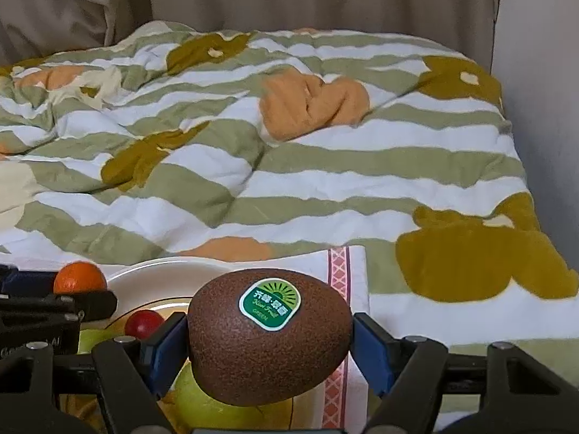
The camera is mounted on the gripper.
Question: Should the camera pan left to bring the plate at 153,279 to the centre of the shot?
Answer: Yes.

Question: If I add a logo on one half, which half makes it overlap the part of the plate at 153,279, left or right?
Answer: Left.

